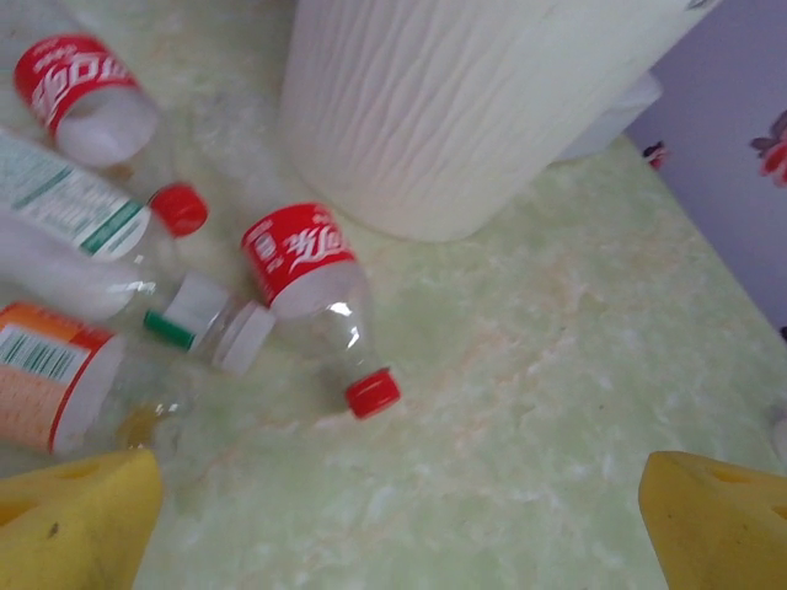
> A sideways reach starts at the red cap at 375,392 and ends at the bottle at 100,117. Which image direction is that, right or left?
left
> Project the centers of the red cap at 375,392 and the bottle at 100,117 onto the image's horizontal axis. Which end of the resulting interval, left or right, comes from the red cap at 375,392?
right
> With x increasing rightward, is the step dx from the image centre to the green-and-white label at 71,203 positive?
no
> If you counted objects on each side of the photo's vertical midline, which side's count, left or right, would include the green-and-white label at 71,203?
left
